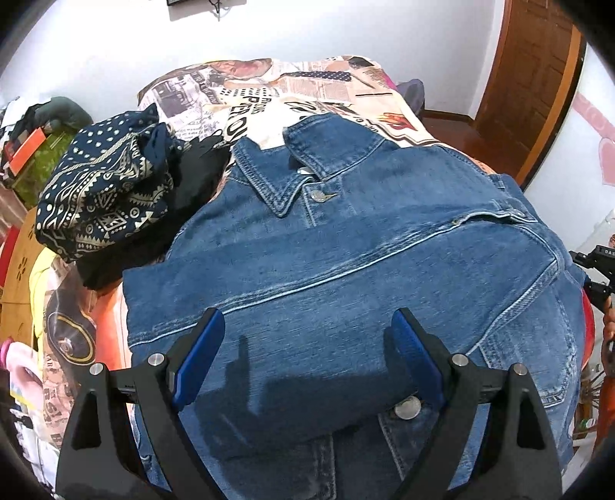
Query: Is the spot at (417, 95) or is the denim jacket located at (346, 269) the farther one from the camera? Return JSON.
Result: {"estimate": "spot at (417, 95)"}
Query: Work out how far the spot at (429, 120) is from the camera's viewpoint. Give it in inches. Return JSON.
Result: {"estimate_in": 59.0}
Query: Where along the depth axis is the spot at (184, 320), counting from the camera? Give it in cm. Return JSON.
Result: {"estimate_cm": 17.0}
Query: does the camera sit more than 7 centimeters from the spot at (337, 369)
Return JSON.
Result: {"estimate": true}
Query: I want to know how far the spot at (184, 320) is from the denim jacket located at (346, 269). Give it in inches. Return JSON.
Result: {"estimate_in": 5.4}
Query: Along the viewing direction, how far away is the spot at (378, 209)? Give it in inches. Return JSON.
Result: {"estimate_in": 8.3}
